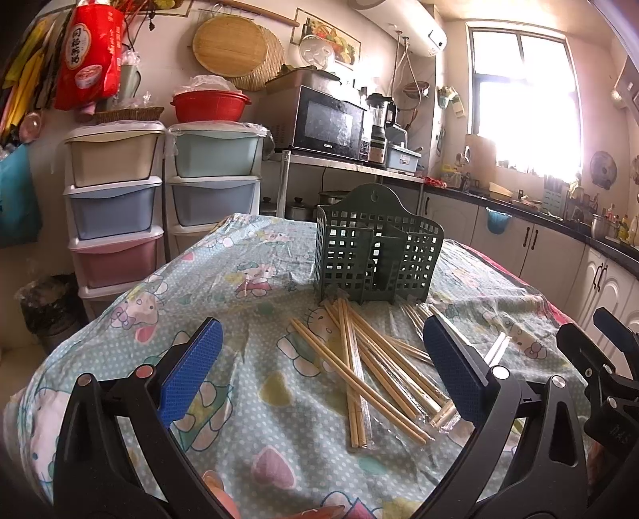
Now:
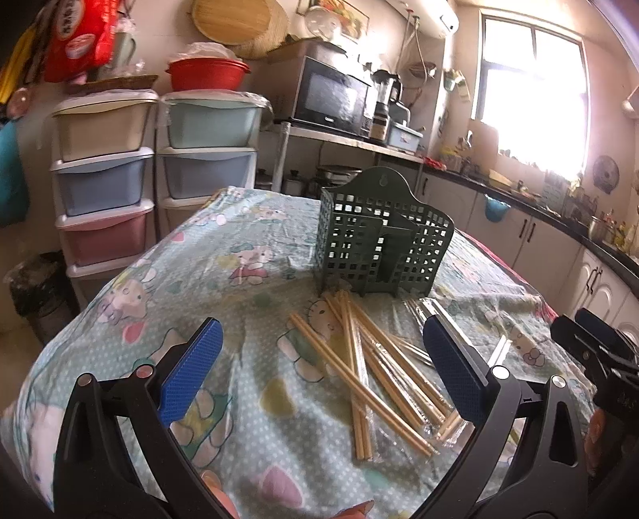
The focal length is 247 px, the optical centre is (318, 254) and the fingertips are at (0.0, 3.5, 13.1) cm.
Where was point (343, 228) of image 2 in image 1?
[338, 241]
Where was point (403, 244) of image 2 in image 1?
[396, 252]
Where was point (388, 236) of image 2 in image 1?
[383, 248]
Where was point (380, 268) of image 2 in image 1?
[376, 277]
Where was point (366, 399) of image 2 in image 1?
[361, 392]
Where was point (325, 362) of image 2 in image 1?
[322, 360]
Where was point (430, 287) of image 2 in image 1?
[427, 293]
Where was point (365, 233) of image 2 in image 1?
[359, 244]
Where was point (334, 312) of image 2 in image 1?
[332, 317]
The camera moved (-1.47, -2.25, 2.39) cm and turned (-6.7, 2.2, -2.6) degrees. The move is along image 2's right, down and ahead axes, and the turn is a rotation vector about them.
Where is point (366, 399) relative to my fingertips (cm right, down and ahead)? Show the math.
Match in image 1: (361, 392)
Lens distortion: too large to triangulate
Depth ≈ 16.6 cm
Right of the camera ≈ 3.7 cm
Down from the camera ≈ 11.3 cm
From the fingertips = (right, down, depth) - fingertips = (3.7, 11.3, 16.6) - (0.0, 3.5, 13.1) = (3.7, 7.8, 3.5) cm
Between the fingers? no
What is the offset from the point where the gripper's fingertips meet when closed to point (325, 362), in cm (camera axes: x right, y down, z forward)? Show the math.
Match in image 1: (322, 360)
Lens distortion: small
Corrected for the turn = (322, 360) rotated by (6.7, -2.2, 2.6) degrees = (309, 327)
Parallax in y = 327 - 362 = -35 px
Pixels from centre = 327 - 254 = 73 px
Depth = (focal length × move down - pixels from centre × move ahead) / parallax = (247 × (-2.25) - 73 × 2.39) / (-35) = (-555.75 - 174.47) / (-35) = -730.22 / (-35) = 20.9 cm
Right of the camera ≈ 0.6 cm
Down from the camera ≈ 9.8 cm
From the fingertips = (right, down, depth) - fingertips = (0.6, 9.8, 20.9) - (0.0, 3.5, 13.1) = (0.6, 6.3, 7.8) cm
Between the fingers? no
